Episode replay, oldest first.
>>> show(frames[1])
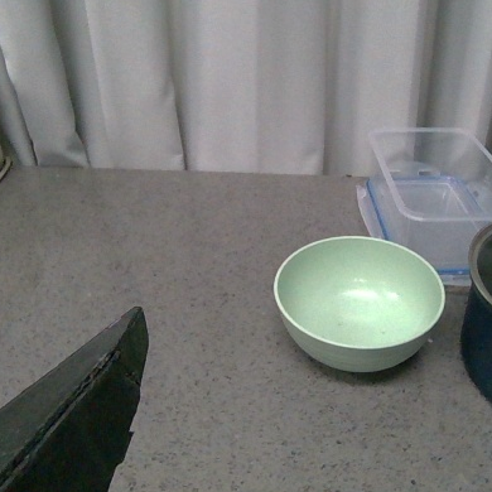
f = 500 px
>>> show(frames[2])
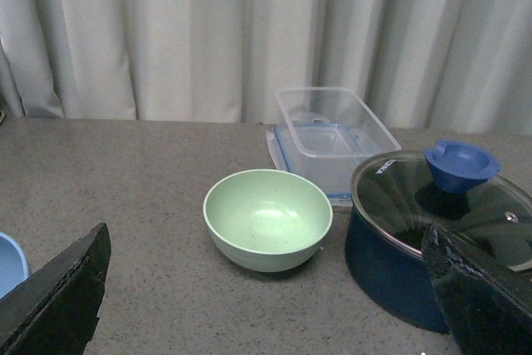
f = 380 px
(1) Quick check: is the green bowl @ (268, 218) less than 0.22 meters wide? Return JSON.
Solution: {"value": true}
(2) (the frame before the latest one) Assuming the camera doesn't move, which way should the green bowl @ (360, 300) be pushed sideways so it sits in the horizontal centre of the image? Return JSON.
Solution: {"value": "left"}
